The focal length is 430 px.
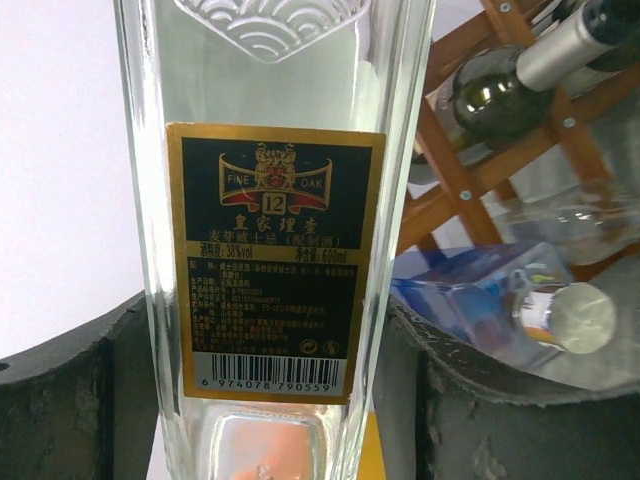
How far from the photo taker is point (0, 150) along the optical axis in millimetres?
458

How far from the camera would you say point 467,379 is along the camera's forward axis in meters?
0.074

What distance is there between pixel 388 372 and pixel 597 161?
32.5cm

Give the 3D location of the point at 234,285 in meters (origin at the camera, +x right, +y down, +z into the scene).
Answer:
(-0.020, 0.011, 0.099)

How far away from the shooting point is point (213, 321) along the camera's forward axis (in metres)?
0.103

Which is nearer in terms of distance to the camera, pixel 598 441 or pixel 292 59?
pixel 598 441

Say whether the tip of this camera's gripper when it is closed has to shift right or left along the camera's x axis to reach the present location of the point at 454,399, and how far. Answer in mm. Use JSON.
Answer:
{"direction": "right", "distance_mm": 38}

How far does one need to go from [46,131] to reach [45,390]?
510 millimetres

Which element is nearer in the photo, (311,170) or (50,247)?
(311,170)

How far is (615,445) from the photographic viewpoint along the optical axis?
41mm

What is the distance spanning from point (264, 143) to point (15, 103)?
518 mm

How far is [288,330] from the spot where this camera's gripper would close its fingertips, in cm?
4.5

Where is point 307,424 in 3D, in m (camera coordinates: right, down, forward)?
(-0.004, 0.050, 0.117)

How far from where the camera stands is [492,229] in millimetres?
337

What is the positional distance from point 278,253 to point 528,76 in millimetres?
257

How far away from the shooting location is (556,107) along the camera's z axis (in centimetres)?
35.0

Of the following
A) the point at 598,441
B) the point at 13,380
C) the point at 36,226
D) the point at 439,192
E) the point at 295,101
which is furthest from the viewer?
the point at 36,226

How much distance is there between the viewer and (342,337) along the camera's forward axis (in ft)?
0.346

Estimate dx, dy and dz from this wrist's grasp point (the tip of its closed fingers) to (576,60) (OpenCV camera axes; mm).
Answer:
(159, -118, 101)

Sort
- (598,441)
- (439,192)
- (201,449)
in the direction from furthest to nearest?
1. (439,192)
2. (201,449)
3. (598,441)

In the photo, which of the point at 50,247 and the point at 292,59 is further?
the point at 50,247

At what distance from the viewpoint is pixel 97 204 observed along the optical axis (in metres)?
0.490

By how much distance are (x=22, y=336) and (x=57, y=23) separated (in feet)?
1.185

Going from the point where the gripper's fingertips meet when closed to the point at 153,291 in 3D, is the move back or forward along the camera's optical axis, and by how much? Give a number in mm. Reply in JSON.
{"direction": "back", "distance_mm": 44}

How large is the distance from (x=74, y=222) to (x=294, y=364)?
472 millimetres

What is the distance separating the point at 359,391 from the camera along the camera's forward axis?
0.114m

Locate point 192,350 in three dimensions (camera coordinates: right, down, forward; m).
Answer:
(-0.032, 0.028, 0.106)
